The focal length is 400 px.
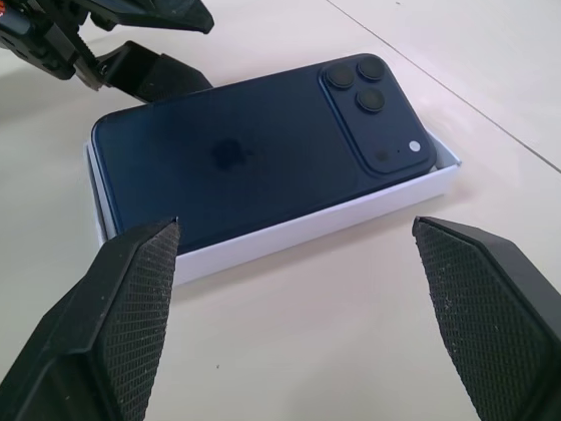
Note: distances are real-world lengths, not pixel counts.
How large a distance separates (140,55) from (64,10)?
0.056m

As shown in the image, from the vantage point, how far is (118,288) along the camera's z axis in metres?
0.065

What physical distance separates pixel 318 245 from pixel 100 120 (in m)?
0.125

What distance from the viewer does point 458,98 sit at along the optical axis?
297 mm

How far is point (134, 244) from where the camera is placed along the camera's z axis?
0.077 m

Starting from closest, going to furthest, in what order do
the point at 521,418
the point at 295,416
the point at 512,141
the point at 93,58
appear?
the point at 521,418, the point at 295,416, the point at 93,58, the point at 512,141

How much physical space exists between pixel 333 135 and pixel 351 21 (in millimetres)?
220

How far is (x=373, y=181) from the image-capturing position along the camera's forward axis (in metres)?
0.201

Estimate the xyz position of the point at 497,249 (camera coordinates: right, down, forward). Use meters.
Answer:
(0.040, 0.007, 0.075)

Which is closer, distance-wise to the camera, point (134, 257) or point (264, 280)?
point (134, 257)

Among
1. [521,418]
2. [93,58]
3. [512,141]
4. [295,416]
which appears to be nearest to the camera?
[521,418]

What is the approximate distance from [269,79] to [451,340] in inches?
6.62

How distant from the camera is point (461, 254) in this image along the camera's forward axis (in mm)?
81

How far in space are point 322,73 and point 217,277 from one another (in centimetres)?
12.6

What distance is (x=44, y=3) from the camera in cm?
15.3

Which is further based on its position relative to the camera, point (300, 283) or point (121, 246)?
point (300, 283)

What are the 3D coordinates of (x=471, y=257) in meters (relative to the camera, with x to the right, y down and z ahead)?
(0.036, 0.009, 0.077)

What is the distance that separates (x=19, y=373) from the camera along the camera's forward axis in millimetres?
53

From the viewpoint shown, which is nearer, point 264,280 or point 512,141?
point 264,280

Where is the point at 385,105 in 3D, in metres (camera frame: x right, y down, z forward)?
(0.058, -0.058, 0.221)

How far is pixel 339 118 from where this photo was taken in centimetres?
21.3

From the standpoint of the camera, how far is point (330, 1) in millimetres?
402
